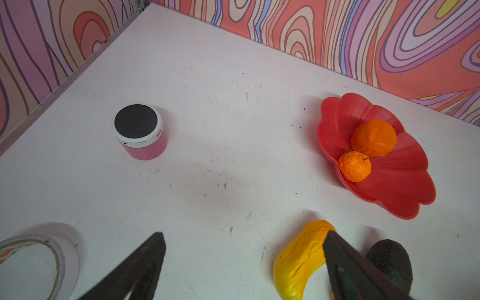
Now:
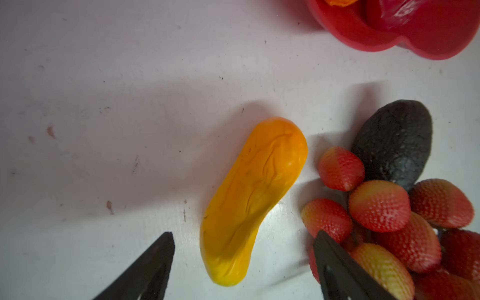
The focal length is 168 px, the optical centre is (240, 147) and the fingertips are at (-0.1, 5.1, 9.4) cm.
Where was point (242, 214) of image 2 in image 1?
[305, 257]
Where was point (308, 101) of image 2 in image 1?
[337, 221]
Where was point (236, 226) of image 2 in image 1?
[301, 263]
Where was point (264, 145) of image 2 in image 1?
[318, 228]
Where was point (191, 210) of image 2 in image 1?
[266, 254]
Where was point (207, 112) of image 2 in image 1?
[287, 205]
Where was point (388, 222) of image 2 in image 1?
out of view
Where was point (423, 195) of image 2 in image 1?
out of view
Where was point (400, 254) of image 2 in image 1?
out of view
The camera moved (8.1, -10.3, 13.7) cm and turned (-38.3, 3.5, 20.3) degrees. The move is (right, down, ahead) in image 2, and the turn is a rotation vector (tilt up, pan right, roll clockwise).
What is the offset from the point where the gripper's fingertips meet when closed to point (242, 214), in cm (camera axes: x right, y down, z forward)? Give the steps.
Same point in image 1: (305, 257)
Lens distortion: small
With the camera's turn undone = (305, 257) rotated by (38.3, -3.5, -20.3) degrees = (297, 111)
Disparity in y = 111 − 214 = -103 px
Pixels from centre = 111 − 147 = -36 px
Depth = (focal length × move down − pixels from centre × move ahead) ÷ disparity = (168 × (-10.3) − (-36) × 13.7) ÷ (-103) = (-1730.4 − (-493.2)) ÷ (-103) = -1237.2 ÷ (-103) = 12.0 cm
Right of the camera ≈ 0.1 cm
Down from the camera ≈ 4.4 cm
Offset = (right, down, depth) − fingertips = (0.1, 4.4, 12.0) − (-0.1, 5.1, 9.4) = (0.2, -0.7, 2.6) cm
If I closed now, would that point be between the fingertips? no
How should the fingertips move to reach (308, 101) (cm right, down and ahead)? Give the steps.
Same point in image 1: (337, 221)
Lens distortion: small, but non-square pixels can throw off triangulation
Depth by eye ≈ 15.6 cm
Right of the camera ≈ 6.2 cm
Down from the camera ≈ -4.0 cm
Offset = (right, down, depth) − fingertips = (6.2, -4.0, 15.6) − (-0.1, 5.1, 9.4) = (6.3, -9.1, 6.2) cm
If I closed now, would that point be between the fingertips? no
